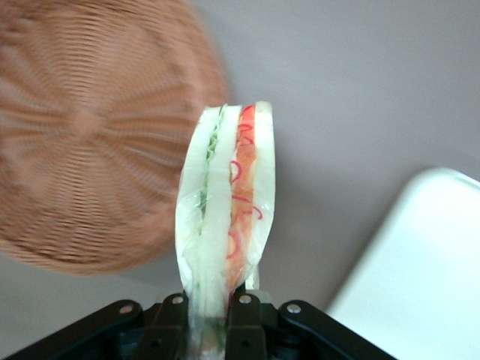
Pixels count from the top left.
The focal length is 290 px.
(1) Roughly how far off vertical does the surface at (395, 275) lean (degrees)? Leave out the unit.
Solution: 90
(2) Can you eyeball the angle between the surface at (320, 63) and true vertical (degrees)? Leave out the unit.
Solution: 90
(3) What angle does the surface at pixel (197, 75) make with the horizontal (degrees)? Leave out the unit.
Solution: 54
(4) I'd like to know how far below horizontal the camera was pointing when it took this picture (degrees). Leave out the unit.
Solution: 77
